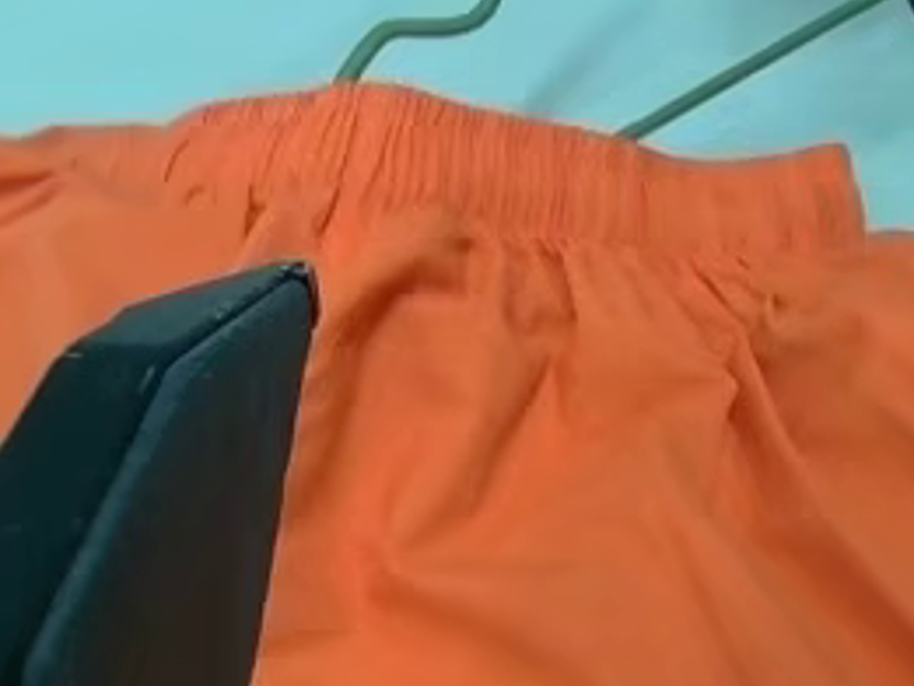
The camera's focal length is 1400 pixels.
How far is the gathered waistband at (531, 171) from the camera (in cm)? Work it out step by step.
Real span: about 17.7 cm
Opposite edges: (168, 126), (859, 212)
Apparent span = sqrt((859 - 168)^2 + (212 - 126)^2) = 696 px
Distance from the camera = focal length * real span / apparent span = 1400 * 17.7 / 696 = 35.6 cm
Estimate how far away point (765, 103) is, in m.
0.414
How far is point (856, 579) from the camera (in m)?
0.258
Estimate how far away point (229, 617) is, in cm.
8.5
